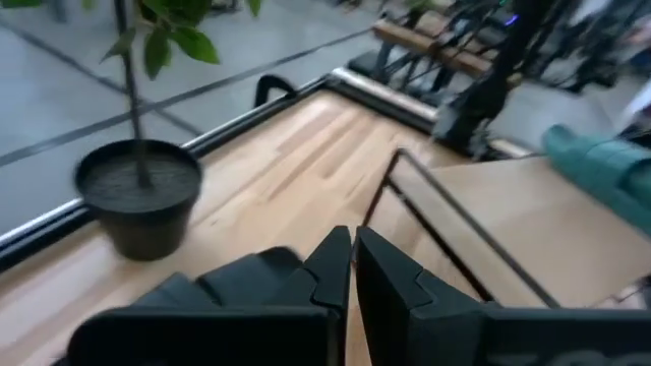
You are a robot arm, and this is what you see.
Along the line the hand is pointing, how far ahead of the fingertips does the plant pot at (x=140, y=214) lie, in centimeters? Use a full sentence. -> The gripper's remaining advance to be level with the plant pot at (x=140, y=214) is 18.2 cm.
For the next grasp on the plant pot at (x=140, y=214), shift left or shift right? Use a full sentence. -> With the gripper as reference, the plant pot at (x=140, y=214) sits to the left.
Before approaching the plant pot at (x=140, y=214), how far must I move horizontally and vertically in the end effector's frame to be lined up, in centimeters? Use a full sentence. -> The gripper should go 18.6 cm to the left and 7.5 cm down.
